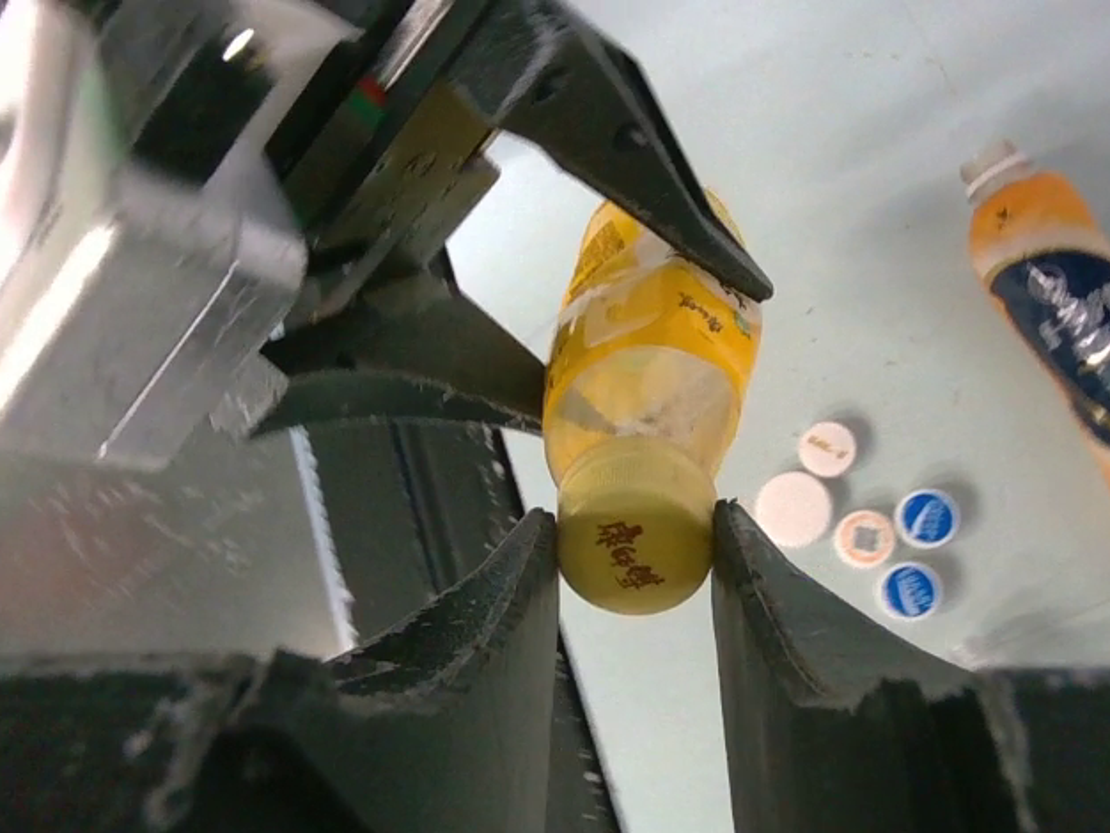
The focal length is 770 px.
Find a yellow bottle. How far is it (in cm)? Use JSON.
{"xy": [653, 355], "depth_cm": 17.1}
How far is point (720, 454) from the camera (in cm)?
17.1
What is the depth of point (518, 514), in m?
0.442
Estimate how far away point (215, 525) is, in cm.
48.9
